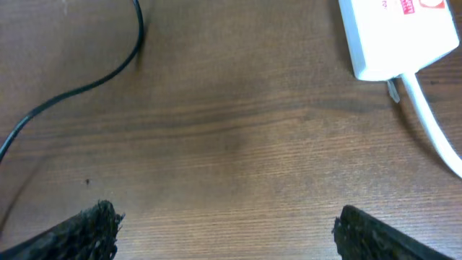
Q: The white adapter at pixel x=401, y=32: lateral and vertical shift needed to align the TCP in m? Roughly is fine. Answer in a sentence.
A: The gripper is lined up with the white adapter at pixel x=401, y=32 once it moves 0.12 metres right and 0.07 metres up.
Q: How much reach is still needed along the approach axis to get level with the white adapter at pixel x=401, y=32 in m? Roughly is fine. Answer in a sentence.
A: In the gripper's forward direction, the gap from the tips to the white adapter at pixel x=401, y=32 measures 0.11 metres.
